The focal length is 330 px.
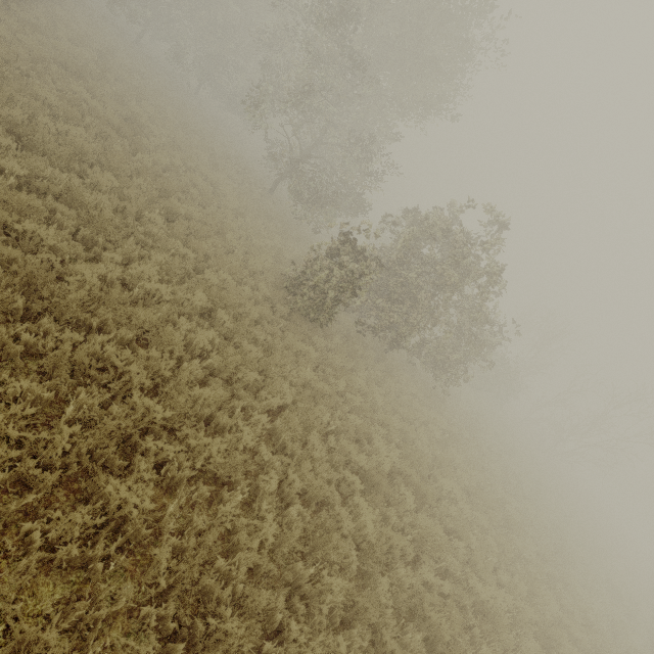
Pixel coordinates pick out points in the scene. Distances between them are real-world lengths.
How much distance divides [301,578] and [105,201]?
29.7 ft

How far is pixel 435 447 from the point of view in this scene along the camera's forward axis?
12586 millimetres

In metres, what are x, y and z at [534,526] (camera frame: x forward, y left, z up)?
(14.16, -9.01, -8.65)

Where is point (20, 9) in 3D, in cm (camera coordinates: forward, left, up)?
(1291, 1208, 1252)

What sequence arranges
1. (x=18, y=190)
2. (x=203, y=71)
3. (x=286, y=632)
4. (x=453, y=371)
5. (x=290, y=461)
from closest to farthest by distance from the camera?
(x=286, y=632), (x=290, y=461), (x=18, y=190), (x=453, y=371), (x=203, y=71)

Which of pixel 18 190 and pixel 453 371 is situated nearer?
pixel 18 190

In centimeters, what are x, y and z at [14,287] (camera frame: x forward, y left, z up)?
(446, 426, 54)

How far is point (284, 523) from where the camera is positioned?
5164 mm

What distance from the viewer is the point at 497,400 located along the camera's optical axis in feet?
106

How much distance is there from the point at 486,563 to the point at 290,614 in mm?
7062

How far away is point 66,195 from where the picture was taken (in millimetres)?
7164

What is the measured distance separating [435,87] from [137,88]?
56.4 ft

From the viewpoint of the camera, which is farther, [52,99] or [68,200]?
[52,99]

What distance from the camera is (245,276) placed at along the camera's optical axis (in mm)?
11156

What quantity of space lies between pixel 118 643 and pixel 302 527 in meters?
2.92

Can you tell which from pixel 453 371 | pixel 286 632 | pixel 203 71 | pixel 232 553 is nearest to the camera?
pixel 286 632

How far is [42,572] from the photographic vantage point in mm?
3203

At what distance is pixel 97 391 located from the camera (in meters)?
4.62

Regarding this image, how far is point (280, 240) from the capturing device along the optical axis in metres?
17.3

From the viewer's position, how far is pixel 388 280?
15.3 meters

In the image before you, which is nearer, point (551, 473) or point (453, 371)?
point (453, 371)
